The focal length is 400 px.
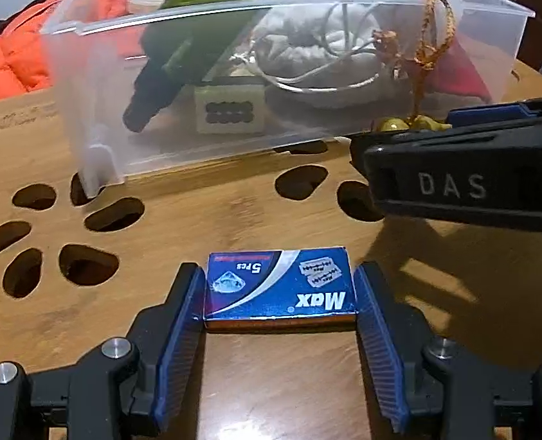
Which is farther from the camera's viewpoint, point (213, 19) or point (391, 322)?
point (213, 19)

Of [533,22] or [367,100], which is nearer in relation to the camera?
[367,100]

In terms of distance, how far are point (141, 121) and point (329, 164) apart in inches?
3.45

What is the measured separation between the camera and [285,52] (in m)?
0.149

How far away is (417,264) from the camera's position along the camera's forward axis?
0.140 meters

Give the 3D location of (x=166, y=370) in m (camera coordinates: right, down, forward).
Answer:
(-0.021, 0.031, 0.075)

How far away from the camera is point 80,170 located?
0.503 feet

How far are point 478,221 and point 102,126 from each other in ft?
0.449

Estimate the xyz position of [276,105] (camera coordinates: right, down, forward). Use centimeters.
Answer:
(0.2, -5.0, 16.8)

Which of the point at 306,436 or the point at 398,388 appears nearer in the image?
the point at 398,388

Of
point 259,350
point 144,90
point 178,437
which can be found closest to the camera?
point 178,437

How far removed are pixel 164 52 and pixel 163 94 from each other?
0.059 ft

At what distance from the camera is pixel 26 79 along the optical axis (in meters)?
0.300

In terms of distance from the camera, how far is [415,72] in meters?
0.178

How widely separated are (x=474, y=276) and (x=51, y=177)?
0.639 feet

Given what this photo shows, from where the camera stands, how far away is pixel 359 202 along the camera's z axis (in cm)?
17.6

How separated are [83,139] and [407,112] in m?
0.160

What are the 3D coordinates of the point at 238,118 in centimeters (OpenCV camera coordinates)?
(-1.4, -4.4, 16.7)

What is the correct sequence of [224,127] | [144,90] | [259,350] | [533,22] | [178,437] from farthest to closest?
[533,22], [224,127], [144,90], [259,350], [178,437]

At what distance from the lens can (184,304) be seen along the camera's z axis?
0.098 meters

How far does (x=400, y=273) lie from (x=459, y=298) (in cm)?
2.4

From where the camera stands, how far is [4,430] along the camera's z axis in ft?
0.166

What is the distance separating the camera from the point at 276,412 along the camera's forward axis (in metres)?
0.103
